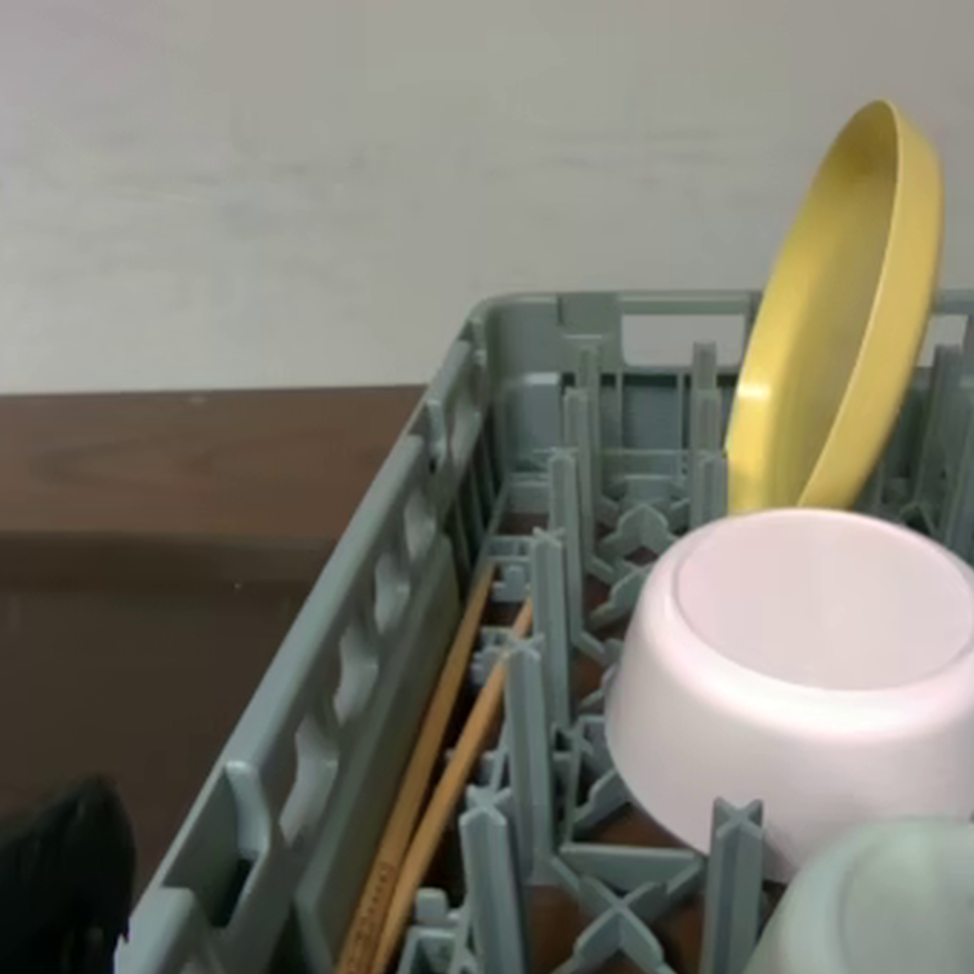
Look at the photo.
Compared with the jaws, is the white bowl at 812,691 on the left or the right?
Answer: right
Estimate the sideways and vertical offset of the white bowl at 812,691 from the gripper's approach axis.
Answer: 0.057 meters right, 0.059 meters down
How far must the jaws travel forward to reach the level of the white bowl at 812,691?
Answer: 0.111 meters
